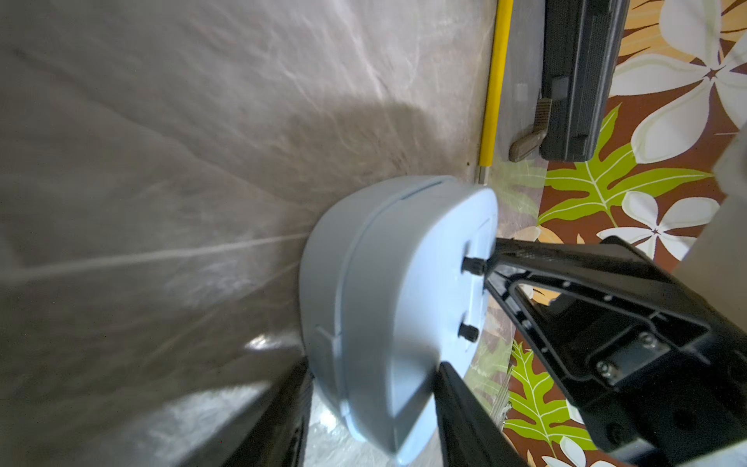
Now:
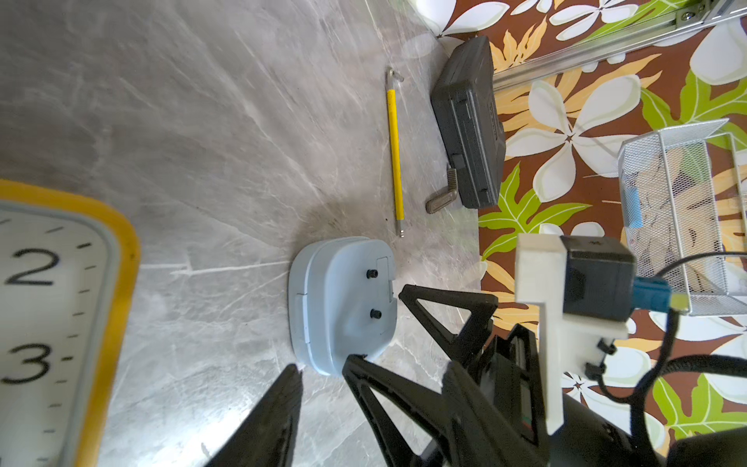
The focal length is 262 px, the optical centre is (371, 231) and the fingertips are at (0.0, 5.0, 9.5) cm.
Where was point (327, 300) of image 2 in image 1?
[396, 327]
